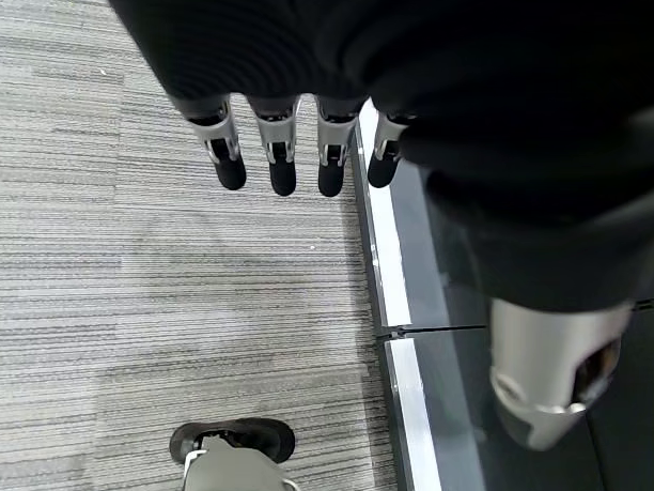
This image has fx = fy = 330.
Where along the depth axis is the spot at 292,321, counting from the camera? The range from the camera to the spot at 292,321 is 62.0 centimetres.
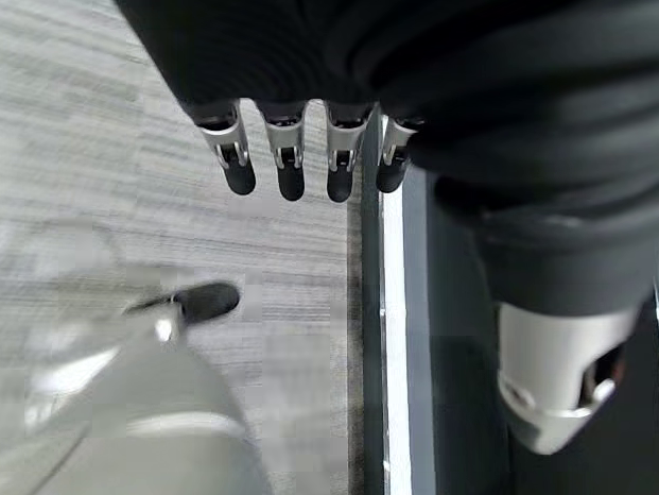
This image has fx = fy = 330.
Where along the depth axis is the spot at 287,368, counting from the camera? The range from the camera to the spot at 287,368 is 65.8 centimetres.
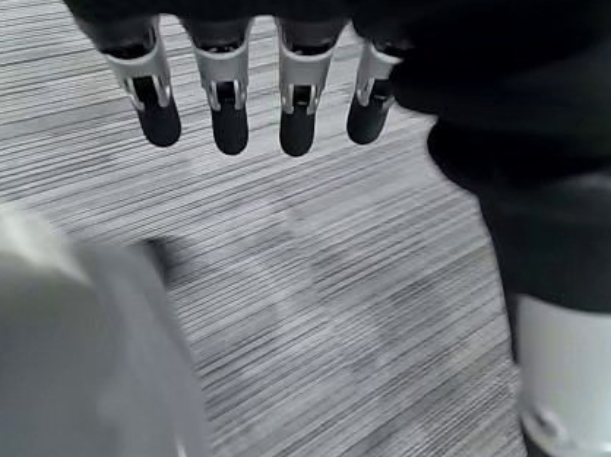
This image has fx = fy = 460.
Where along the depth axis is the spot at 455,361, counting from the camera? The range from the camera to the spot at 455,361 is 79.5 centimetres.
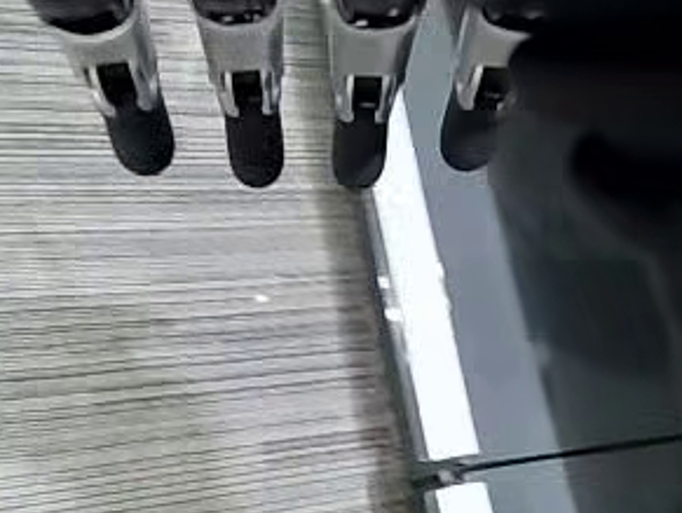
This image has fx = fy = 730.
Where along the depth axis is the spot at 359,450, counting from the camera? The range from the camera to the spot at 359,450 is 65.9 centimetres.
